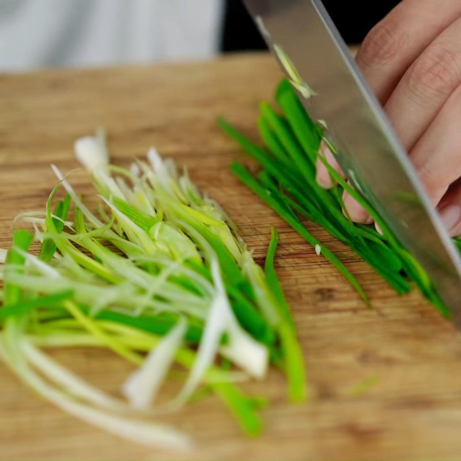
* **lens-to-pile of shredded green onion at (318, 201) distance:** 26.6 centimetres.
